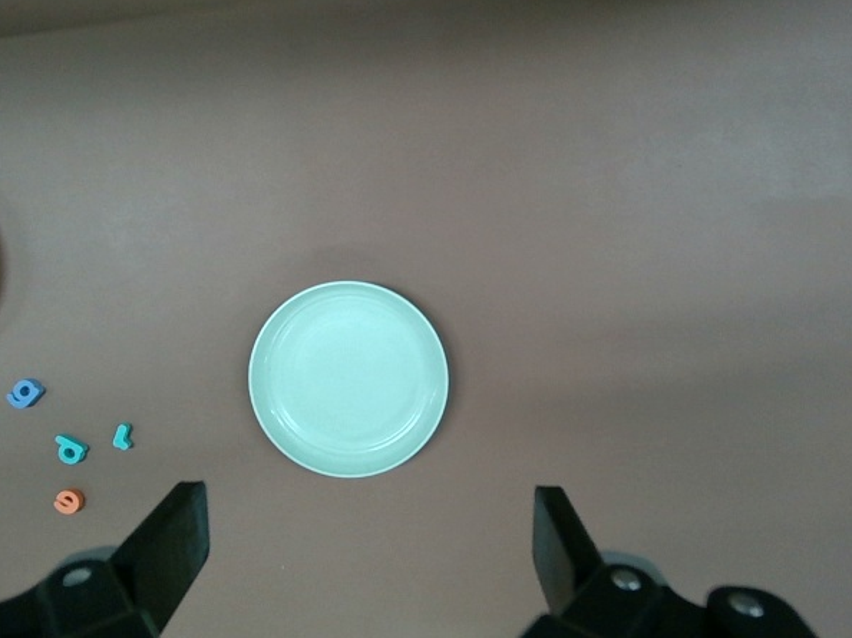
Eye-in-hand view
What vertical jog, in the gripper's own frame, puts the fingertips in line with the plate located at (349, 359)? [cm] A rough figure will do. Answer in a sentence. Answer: The up/down move of the end effector in its own frame that lines it up with the plate located at (349, 359) is 5 centimeters down.
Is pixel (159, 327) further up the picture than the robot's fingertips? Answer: Yes.
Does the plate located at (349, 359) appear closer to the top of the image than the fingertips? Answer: Yes.
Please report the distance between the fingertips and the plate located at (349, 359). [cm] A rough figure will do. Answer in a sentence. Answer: From the end effector fingertips to the plate located at (349, 359) it is 41 centimeters.
